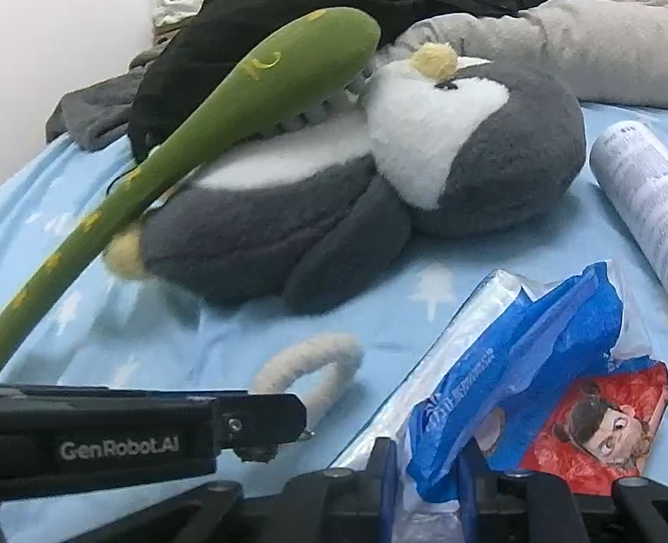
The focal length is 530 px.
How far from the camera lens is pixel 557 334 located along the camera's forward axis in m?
0.15

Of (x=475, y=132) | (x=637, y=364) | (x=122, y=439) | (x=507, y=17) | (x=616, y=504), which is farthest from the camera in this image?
(x=507, y=17)

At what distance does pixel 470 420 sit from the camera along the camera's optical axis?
12.5cm

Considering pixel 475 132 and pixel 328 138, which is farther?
pixel 328 138

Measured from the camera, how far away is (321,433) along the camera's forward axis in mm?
247

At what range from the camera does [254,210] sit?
30.3 centimetres

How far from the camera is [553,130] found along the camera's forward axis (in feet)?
0.95

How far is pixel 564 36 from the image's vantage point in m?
0.45

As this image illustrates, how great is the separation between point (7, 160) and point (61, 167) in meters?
0.85

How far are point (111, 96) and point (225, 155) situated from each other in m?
0.70

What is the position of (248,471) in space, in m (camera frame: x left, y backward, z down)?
(0.043, -0.237, 0.092)

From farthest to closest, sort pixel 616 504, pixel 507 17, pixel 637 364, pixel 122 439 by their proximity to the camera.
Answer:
pixel 507 17 → pixel 637 364 → pixel 122 439 → pixel 616 504

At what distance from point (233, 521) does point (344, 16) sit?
303 mm

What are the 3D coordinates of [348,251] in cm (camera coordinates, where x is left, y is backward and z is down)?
(-0.8, -31.1, -1.2)

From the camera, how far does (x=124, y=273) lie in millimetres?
325

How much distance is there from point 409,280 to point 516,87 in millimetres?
138

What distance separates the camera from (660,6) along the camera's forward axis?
44.9 cm

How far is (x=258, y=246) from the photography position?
11.99 inches

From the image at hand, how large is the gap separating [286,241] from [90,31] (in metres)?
1.62

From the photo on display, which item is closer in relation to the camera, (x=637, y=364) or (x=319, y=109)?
(x=637, y=364)

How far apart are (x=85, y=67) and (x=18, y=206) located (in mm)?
1103

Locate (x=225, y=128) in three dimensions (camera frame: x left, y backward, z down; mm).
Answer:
(67, -311, -86)
